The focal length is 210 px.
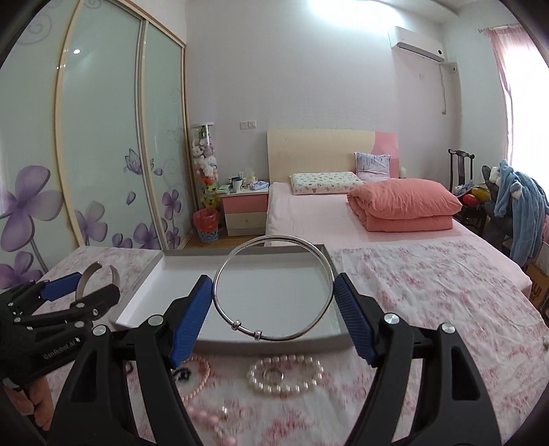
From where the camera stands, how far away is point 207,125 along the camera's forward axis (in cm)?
191.1

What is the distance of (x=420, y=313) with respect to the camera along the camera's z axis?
0.232 metres

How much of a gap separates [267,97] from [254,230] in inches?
55.02

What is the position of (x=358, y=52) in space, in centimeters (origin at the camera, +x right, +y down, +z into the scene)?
(93.9, -191.4, 165.7)

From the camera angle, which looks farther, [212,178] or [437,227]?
[212,178]

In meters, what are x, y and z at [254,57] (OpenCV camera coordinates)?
(-0.216, -1.765, 1.740)

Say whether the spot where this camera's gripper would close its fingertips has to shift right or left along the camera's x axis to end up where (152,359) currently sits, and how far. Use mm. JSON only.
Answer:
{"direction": "left", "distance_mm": 42}

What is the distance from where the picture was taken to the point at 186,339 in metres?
0.074

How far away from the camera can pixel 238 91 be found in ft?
6.229

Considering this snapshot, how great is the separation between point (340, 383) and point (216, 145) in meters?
2.305

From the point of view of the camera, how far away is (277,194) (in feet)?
6.028

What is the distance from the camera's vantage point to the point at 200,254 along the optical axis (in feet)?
1.275

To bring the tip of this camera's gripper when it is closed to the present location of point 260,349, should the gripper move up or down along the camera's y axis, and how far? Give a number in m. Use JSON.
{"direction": "down", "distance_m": 0.100}

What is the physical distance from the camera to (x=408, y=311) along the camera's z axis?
243 mm

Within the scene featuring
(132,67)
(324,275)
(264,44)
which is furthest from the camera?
(264,44)

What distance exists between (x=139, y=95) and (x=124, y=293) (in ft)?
5.079

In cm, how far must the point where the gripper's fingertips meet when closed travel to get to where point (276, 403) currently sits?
14.4

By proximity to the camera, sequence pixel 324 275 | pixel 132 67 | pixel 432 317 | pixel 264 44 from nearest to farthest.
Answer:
pixel 432 317
pixel 324 275
pixel 132 67
pixel 264 44

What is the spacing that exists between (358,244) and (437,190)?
2.186ft

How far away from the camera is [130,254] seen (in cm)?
43.7

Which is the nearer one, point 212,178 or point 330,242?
point 330,242

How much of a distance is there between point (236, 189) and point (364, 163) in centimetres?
132.6

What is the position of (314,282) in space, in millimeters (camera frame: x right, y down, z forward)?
(65, 96, 330)

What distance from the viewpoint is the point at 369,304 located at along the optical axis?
0.270 ft

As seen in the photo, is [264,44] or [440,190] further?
[264,44]

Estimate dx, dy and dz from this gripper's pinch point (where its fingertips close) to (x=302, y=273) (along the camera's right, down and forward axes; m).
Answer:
(0.046, 0.051, 0.225)

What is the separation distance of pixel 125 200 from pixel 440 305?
62.38 inches
